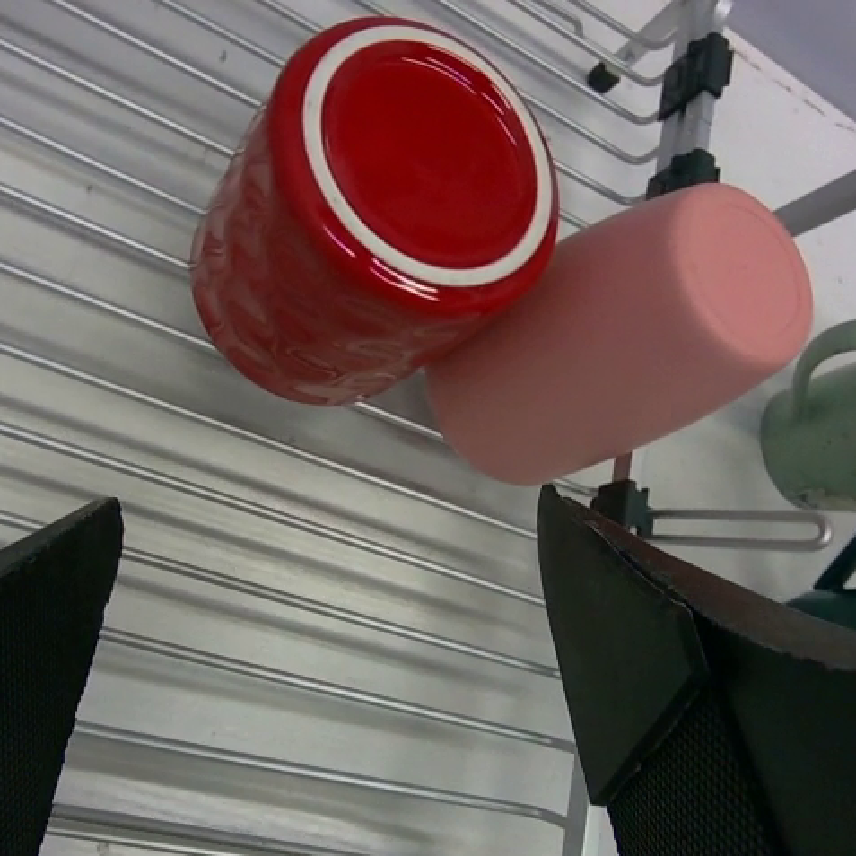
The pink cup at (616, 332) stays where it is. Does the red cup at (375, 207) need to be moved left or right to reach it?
right
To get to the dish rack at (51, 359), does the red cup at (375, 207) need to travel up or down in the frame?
down
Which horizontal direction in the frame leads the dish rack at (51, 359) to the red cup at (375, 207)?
right
